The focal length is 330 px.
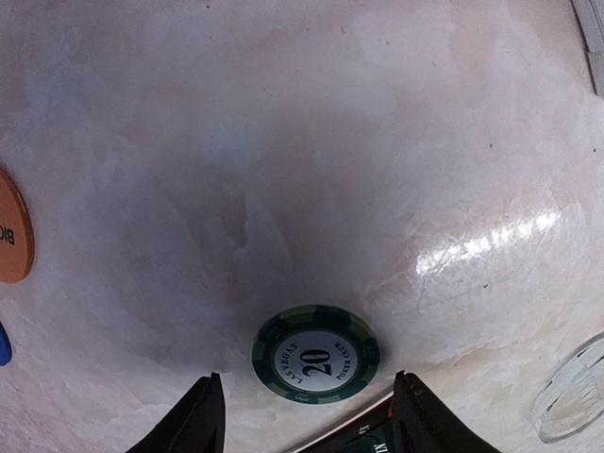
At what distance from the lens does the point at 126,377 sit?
111 mm

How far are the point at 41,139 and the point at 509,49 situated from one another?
0.139 meters

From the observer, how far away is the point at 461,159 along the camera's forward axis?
0.078 m

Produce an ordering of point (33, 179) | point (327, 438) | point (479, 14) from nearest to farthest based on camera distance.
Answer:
point (479, 14) < point (33, 179) < point (327, 438)

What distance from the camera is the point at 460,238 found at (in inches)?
3.34

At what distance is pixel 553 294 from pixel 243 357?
0.350ft

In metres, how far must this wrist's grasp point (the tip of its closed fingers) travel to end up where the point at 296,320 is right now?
0.024

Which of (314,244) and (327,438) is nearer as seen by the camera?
(314,244)

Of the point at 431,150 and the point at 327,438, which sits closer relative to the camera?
the point at 431,150

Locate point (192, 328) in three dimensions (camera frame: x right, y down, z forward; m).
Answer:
(-0.035, 0.032, 0.099)

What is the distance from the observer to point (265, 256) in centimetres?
9.0

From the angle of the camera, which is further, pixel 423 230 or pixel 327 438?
pixel 327 438

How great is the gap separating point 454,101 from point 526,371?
0.339 feet

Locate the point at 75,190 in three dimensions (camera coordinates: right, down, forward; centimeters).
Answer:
(-7.0, -1.2, 8.6)

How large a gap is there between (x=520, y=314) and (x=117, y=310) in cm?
13.6

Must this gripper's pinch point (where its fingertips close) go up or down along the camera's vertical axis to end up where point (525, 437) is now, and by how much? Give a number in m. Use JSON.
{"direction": "down", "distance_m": 0.052}

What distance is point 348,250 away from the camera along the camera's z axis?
0.088 metres

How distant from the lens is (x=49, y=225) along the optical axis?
0.091 metres

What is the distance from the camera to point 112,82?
2.97 inches

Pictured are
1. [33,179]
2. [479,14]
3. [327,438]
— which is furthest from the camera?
[327,438]

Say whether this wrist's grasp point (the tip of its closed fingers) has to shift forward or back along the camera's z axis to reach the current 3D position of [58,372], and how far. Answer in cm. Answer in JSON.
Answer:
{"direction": "forward", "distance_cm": 2.1}

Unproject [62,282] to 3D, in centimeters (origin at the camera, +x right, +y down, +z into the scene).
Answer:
(-8.7, 2.0, 9.8)

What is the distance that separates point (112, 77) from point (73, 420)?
17.1 centimetres

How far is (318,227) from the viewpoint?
8.6 cm

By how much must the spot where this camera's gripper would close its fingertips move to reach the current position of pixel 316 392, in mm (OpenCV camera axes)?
(3, 4, 8)

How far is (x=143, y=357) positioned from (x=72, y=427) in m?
0.102

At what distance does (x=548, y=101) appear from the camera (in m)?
0.070
